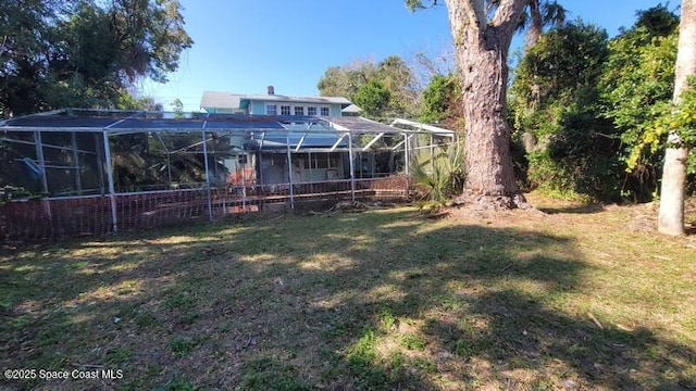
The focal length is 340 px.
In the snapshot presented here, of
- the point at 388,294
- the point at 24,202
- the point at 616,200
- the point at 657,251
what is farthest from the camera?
the point at 616,200

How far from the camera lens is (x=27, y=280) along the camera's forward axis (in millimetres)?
4258

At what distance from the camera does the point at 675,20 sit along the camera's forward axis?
744 centimetres

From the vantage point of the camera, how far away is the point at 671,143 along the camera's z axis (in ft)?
15.4

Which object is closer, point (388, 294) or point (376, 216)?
point (388, 294)

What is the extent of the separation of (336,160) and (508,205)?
10.9m

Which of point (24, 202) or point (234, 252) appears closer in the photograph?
point (234, 252)

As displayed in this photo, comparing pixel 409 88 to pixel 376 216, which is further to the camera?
pixel 409 88

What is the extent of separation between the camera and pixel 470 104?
683cm

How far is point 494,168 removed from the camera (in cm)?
663

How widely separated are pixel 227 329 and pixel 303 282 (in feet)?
3.51

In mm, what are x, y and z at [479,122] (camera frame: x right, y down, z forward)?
(2611, -1463, 6711)

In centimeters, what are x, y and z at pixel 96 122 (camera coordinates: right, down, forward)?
(-633, -185, 847)

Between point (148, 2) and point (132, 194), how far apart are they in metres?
8.55

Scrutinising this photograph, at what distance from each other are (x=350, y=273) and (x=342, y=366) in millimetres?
1693

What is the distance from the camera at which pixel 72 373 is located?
2371 millimetres

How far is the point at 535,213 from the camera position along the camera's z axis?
6395mm

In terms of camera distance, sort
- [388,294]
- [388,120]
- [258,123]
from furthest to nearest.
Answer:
[388,120]
[258,123]
[388,294]

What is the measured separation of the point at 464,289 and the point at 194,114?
34.9 feet

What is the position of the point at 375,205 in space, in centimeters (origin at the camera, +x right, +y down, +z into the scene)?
(79, 30, 963)

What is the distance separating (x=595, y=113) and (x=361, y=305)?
7220 mm

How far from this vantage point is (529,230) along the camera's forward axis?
18.0ft

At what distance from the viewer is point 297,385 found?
2158mm
